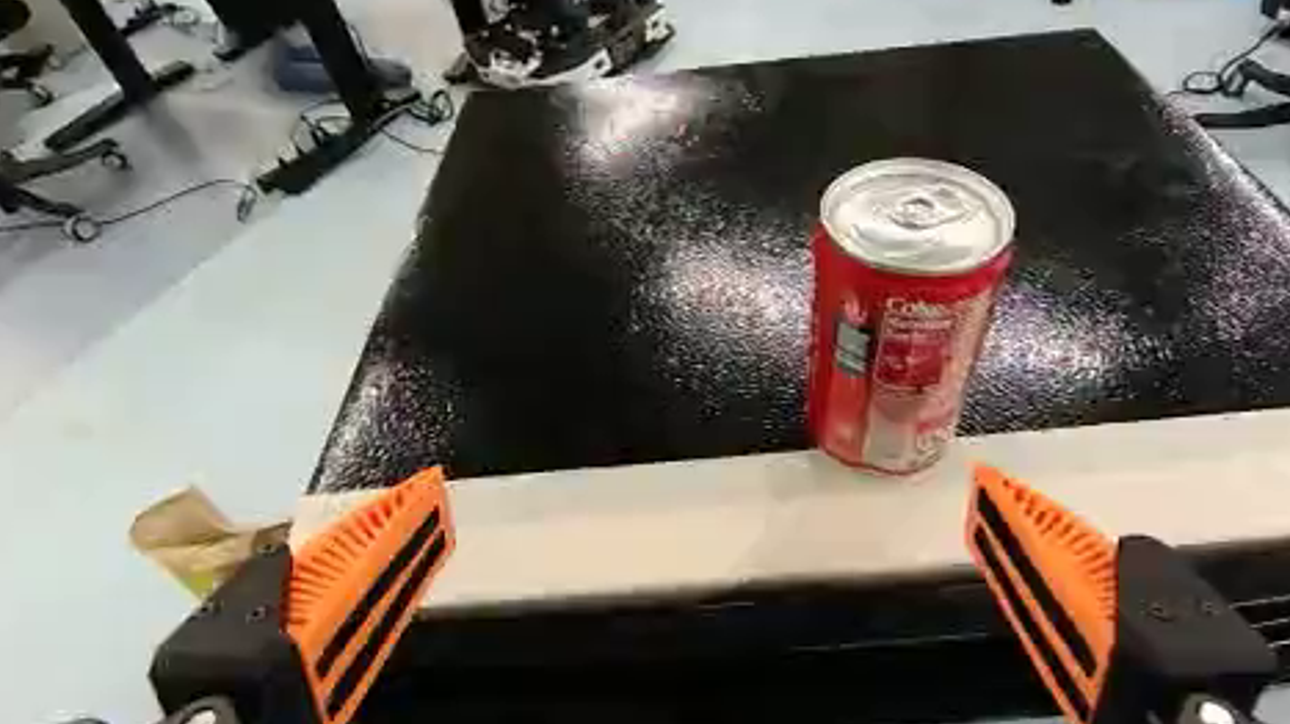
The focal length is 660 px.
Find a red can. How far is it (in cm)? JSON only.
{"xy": [904, 327], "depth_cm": 19.2}
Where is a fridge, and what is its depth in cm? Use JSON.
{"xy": [625, 286], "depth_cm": 33.9}
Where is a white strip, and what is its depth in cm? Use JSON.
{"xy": [625, 529], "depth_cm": 24.4}
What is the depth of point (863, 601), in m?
0.227
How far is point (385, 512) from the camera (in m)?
0.152
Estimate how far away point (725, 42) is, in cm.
237.4
